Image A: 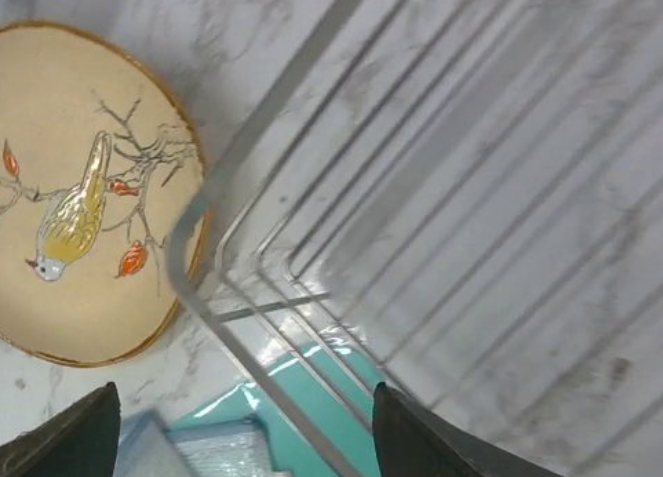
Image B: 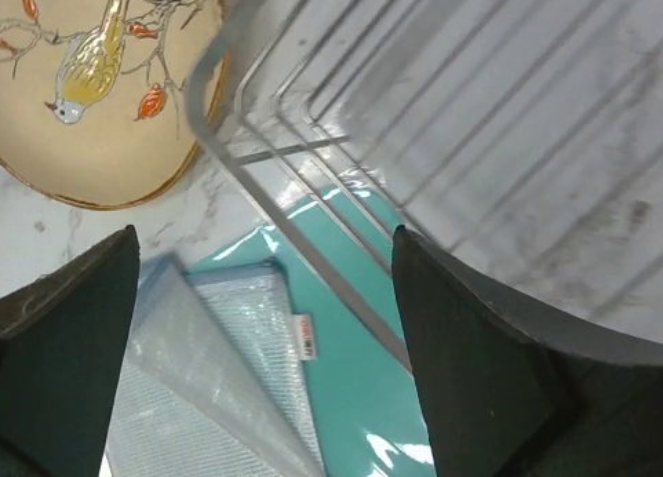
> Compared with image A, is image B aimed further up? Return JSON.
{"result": "no"}
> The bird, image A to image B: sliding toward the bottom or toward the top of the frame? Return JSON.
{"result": "toward the top"}
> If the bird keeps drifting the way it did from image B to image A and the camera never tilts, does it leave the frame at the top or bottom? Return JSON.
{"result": "bottom"}
